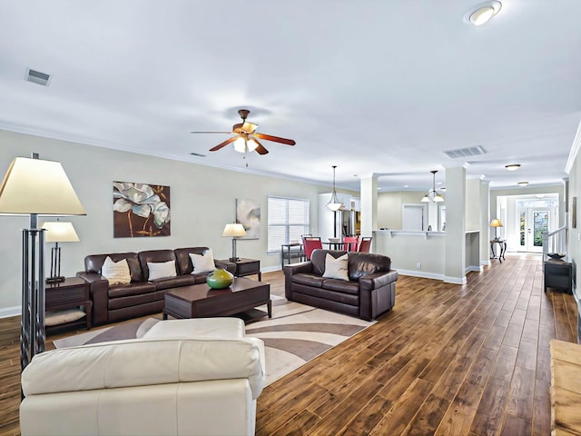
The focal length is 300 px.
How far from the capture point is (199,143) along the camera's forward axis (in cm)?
496

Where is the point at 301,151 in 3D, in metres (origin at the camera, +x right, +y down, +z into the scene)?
(0.21, -1.21, 5.37)

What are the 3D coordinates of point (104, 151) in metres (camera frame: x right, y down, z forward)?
(-3.08, -1.11, 4.89)

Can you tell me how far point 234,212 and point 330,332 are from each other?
409cm

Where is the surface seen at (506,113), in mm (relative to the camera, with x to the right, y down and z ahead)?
(2532, -1232, 3467)

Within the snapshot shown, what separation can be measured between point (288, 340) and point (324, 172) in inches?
193

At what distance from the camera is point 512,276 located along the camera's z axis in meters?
7.14

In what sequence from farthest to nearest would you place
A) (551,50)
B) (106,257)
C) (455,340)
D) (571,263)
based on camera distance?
1. (571,263)
2. (106,257)
3. (455,340)
4. (551,50)

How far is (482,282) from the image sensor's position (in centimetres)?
651

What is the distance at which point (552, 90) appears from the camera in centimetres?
288

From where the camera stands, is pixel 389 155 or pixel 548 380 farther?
pixel 389 155

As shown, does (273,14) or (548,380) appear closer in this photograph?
(273,14)

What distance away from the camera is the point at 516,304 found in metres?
4.77

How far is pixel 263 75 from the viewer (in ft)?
8.71

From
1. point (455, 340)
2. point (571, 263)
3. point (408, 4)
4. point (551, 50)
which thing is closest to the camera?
point (408, 4)

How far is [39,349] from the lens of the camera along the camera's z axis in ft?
5.07

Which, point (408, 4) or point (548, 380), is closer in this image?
point (408, 4)

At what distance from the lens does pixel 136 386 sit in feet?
3.87

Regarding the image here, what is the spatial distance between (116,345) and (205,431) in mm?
506

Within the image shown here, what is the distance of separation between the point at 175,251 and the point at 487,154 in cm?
592

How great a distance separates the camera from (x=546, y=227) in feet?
39.4

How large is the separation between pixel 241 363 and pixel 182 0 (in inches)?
80.2

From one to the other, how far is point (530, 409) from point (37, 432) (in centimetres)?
294
